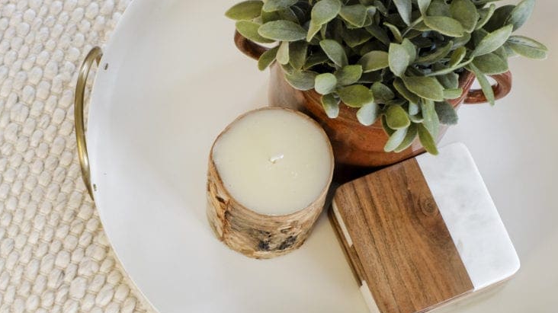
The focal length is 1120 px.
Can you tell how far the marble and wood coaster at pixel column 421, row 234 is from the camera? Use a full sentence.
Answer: The range from the camera to the marble and wood coaster at pixel column 421, row 234 is 31.4 in.
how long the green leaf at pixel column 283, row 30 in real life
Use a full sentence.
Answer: The estimate for the length of the green leaf at pixel column 283, row 30 is 1.2 in.
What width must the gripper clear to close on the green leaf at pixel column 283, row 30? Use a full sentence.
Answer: The green leaf at pixel column 283, row 30 is approximately 0.5 in in width.
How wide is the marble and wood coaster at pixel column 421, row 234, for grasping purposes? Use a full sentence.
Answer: From the image, the width of the marble and wood coaster at pixel column 421, row 234 is estimated at 4.3 in.
